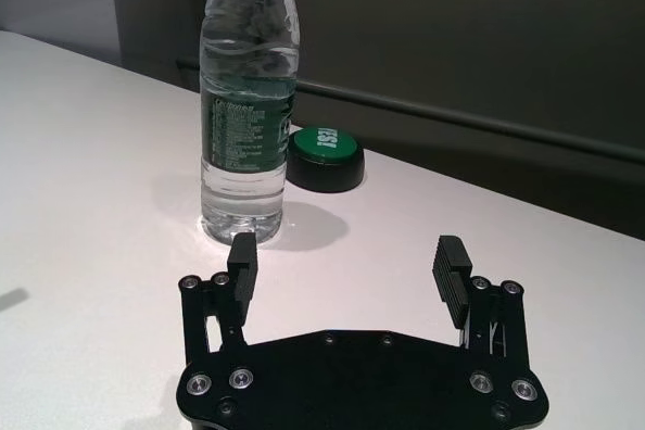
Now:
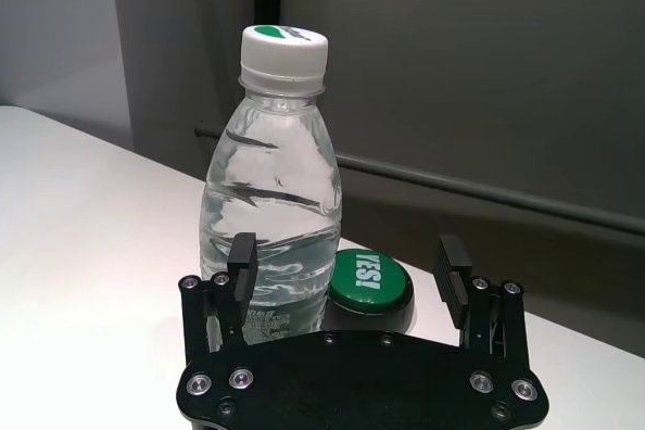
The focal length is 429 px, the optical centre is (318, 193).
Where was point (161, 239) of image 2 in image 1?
[156, 127]
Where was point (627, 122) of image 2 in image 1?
[560, 54]
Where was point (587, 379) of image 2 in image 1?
[494, 215]
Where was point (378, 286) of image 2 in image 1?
[335, 146]
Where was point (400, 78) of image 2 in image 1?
[364, 17]
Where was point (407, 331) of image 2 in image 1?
[359, 186]
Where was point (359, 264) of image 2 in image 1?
[321, 132]
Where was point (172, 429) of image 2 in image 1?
[178, 231]
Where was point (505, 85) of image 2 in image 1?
[457, 22]
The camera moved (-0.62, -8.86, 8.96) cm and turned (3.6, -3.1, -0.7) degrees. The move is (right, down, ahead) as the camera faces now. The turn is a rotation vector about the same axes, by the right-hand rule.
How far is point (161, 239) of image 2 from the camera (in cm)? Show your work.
In image 1: (156, 127)
Lens distortion: small
Corrected for the turn = (156, 127) rotated by (-3.6, 3.1, 0.7) degrees = (184, 154)
Parallax in y = 154 - 239 = -85 px
Pixels from centre = 154 - 193 = -39 px
Depth = (focal length * move down - pixels from centre * move ahead) / parallax = (429 * (-8.86) - (-39) * 8.96) / (-85) = (-3800.94 - (-349.44)) / (-85) = -3451.5 / (-85) = 40.6 cm
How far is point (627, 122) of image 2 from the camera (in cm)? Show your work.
In image 1: (560, 54)
Lens distortion: small
Corrected for the turn = (560, 54) rotated by (-3.6, 3.1, 0.7) degrees = (588, 82)
Parallax in y = 82 - 122 = -40 px
Pixels from centre = 82 - 193 = -111 px
Depth = (focal length * move down - pixels from centre * move ahead) / parallax = (429 * (-8.86) - (-111) * 8.96) / (-40) = (-3800.94 - (-994.56)) / (-40) = -2806.38 / (-40) = 70.2 cm
